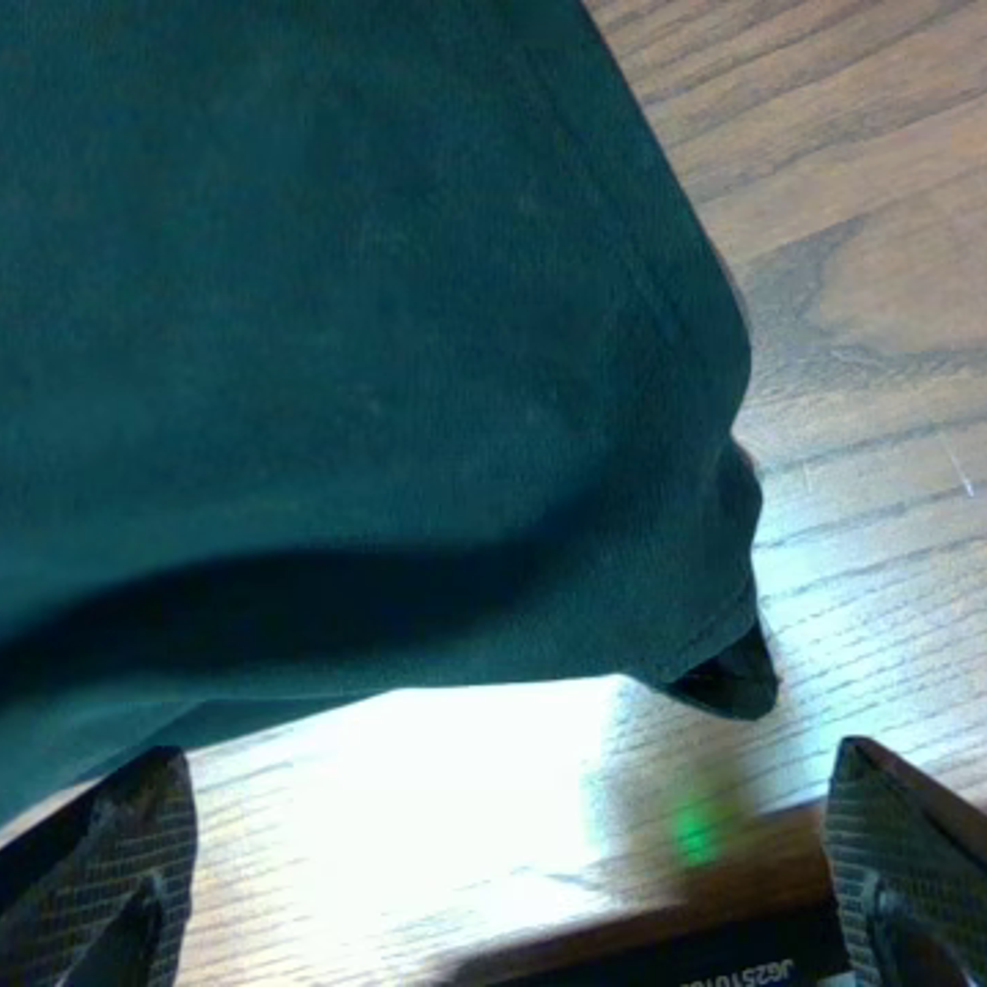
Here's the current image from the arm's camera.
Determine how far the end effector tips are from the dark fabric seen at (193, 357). Measured from the fingertips, the dark fabric seen at (193, 357) is 13.7 centimeters away.
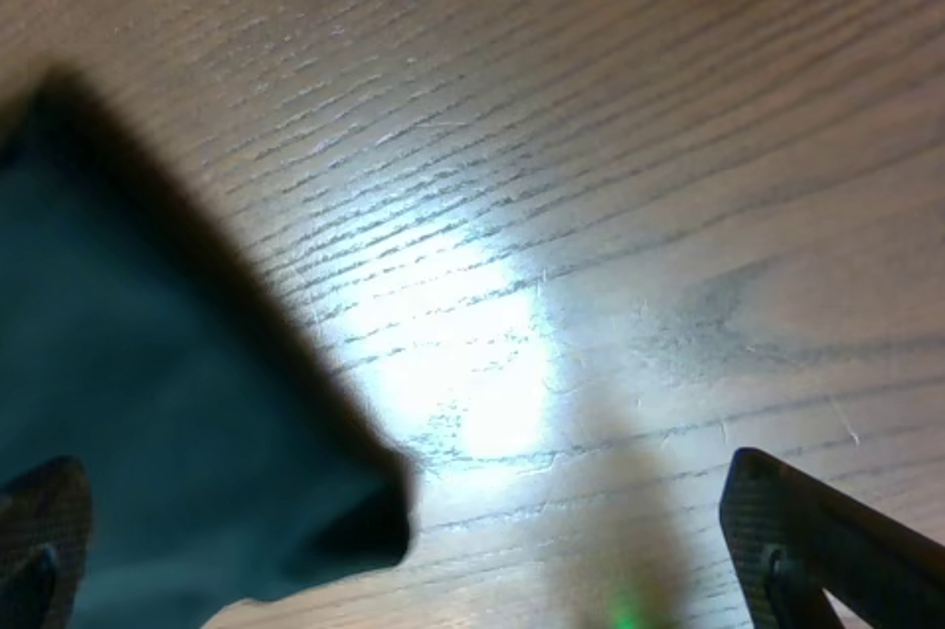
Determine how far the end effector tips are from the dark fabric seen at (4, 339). Measured from the fingertips, the dark fabric is 18.3 centimeters away.
